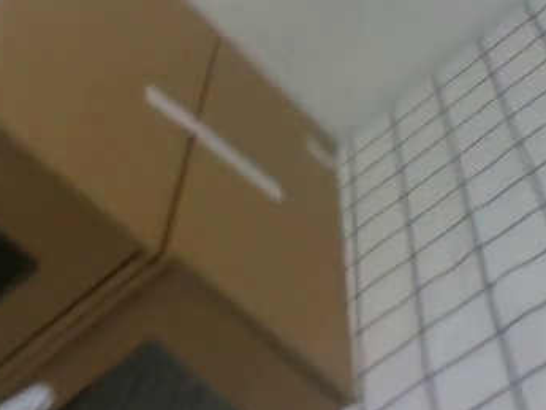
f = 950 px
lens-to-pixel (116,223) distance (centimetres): 44.5
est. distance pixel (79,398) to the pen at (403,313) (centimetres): not in the image
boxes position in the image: (89,233)
